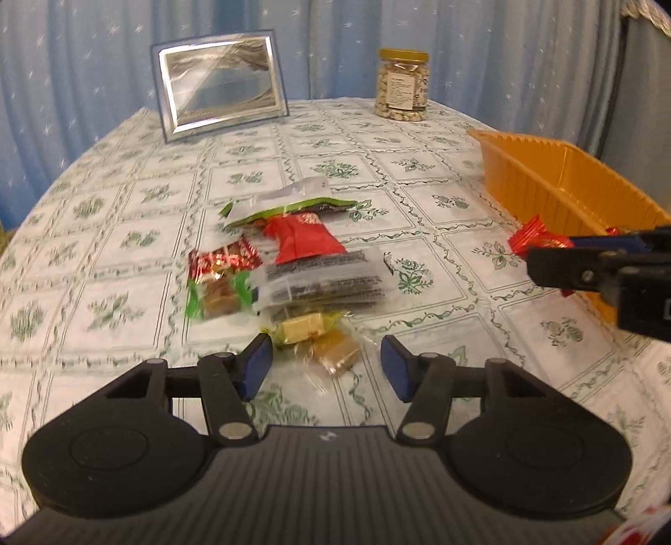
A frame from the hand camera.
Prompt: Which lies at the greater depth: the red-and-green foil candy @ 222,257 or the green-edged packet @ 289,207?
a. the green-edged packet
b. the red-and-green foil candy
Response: a.

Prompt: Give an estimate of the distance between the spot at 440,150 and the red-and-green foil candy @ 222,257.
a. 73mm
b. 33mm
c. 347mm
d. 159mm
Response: c.

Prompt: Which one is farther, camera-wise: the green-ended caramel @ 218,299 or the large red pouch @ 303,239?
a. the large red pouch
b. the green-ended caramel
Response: a.

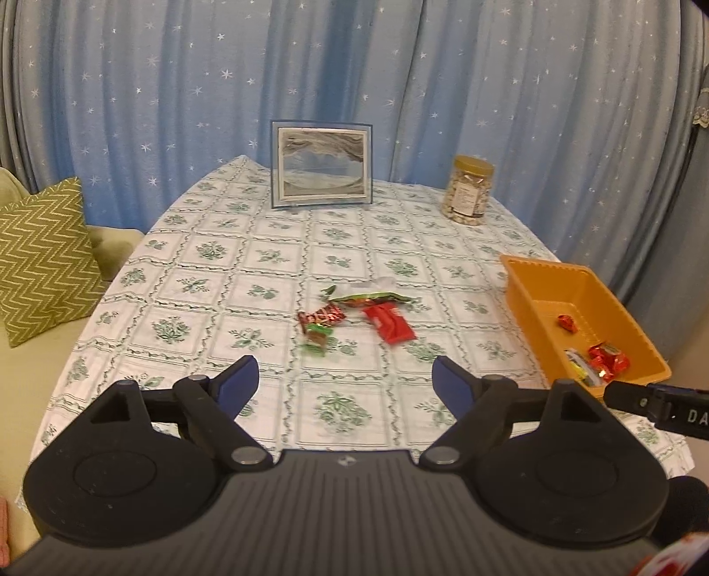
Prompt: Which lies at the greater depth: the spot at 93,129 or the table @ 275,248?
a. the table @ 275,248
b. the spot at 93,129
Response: b.

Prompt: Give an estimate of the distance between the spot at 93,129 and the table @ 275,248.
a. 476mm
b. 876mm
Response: b.

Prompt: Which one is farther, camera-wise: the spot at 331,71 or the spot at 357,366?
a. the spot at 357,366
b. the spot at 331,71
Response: b.

